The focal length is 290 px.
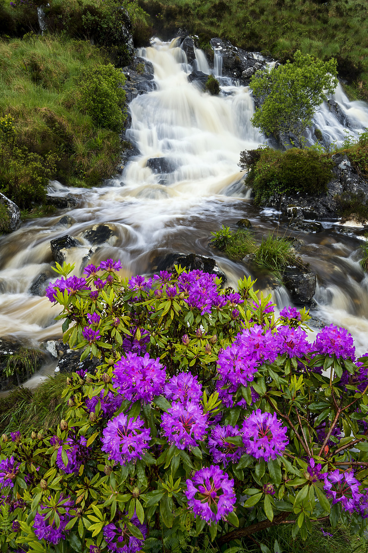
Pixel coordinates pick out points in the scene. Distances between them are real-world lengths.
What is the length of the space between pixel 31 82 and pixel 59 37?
189 inches

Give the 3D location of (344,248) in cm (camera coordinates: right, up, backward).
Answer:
(370, 65, -669)

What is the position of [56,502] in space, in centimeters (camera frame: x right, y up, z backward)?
(-54, -96, -123)

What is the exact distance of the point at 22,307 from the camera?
507 centimetres

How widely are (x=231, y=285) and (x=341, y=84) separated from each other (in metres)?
21.8

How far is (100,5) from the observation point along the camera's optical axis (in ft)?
46.7

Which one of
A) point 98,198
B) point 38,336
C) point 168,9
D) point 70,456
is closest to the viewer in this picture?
point 70,456

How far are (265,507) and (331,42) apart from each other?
3012 cm

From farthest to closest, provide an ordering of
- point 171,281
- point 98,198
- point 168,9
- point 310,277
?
point 168,9 > point 98,198 > point 310,277 > point 171,281

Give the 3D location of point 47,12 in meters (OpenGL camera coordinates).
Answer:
(-6.41, 12.38, -13.66)

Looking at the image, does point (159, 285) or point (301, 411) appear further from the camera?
point (159, 285)

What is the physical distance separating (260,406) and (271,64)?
73.8 ft

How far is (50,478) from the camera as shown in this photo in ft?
4.21

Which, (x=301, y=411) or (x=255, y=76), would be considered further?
(x=255, y=76)

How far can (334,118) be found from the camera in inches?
665

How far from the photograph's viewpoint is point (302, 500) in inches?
43.7

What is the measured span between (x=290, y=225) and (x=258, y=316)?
21.6 ft

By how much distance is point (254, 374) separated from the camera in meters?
1.27

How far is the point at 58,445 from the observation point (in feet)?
4.45

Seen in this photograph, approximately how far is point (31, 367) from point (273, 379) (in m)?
3.60

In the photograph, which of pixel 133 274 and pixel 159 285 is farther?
pixel 133 274

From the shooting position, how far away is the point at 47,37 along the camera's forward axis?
524 inches

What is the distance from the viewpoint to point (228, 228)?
6.32m
